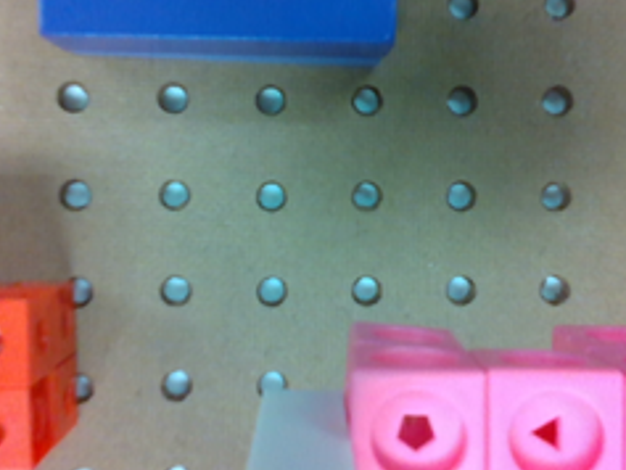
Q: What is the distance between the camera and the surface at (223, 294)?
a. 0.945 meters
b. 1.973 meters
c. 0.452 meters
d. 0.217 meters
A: d
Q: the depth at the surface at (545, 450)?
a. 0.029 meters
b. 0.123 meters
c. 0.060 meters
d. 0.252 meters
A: b
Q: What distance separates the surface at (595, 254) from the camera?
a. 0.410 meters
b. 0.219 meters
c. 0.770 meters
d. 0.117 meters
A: b
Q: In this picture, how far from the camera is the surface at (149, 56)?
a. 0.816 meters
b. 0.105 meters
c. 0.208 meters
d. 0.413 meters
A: c
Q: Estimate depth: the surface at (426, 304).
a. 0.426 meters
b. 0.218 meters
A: b
